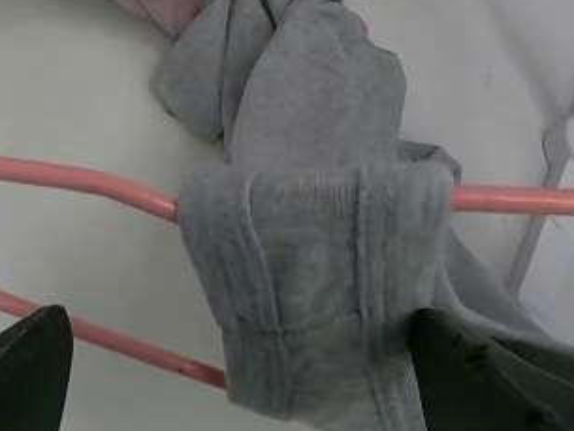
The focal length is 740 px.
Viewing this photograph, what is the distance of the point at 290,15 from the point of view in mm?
495

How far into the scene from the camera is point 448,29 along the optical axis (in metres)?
0.627

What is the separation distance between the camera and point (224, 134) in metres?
0.478

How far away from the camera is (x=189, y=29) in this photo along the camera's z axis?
18.42 inches

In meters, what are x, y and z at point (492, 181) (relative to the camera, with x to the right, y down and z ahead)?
(0.158, -0.026, 0.575)

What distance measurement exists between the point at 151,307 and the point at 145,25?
0.207 metres

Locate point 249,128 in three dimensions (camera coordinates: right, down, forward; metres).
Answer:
(-0.024, -0.055, 0.466)

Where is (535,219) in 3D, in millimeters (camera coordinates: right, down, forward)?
(189, 3, 568)

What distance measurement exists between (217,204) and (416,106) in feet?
1.514

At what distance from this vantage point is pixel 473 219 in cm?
55.4

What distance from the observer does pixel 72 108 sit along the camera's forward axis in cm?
47.3

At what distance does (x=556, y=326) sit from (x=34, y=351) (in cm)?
48.3

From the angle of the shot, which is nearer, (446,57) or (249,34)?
(249,34)

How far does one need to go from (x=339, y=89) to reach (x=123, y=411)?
0.246 meters

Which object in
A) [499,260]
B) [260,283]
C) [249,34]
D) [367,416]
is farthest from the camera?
[499,260]

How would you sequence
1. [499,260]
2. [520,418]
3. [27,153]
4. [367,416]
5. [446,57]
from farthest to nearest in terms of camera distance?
[446,57], [499,260], [27,153], [367,416], [520,418]

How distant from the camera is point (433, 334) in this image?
140mm

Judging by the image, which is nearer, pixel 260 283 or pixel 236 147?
pixel 260 283

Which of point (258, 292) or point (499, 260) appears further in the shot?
point (499, 260)

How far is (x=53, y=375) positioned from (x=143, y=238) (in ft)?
1.057

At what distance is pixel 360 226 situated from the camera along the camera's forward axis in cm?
14.0

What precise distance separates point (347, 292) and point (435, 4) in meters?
0.534

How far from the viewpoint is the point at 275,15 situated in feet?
1.623
